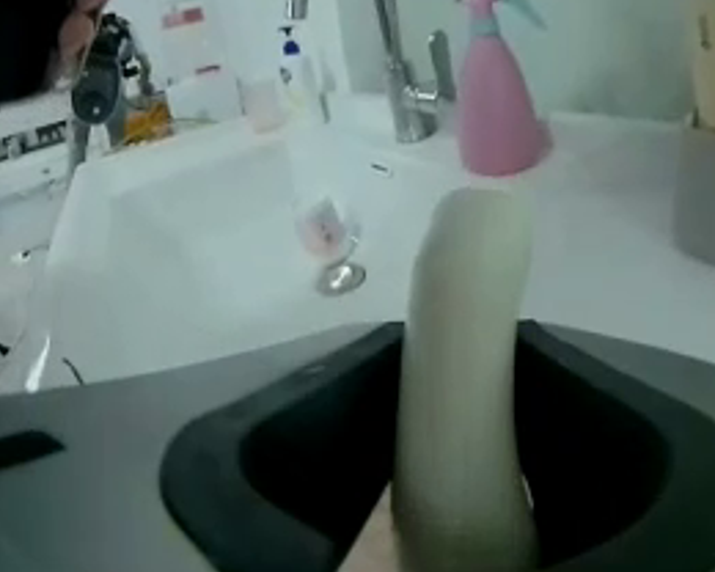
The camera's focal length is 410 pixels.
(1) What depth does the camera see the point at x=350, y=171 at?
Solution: Approximately 600mm
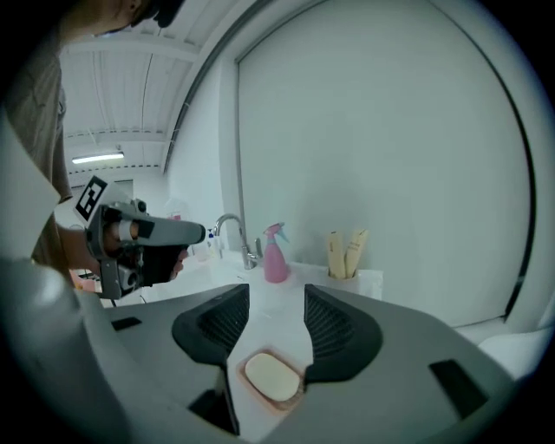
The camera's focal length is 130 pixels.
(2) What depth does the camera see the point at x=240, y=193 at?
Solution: Approximately 862mm
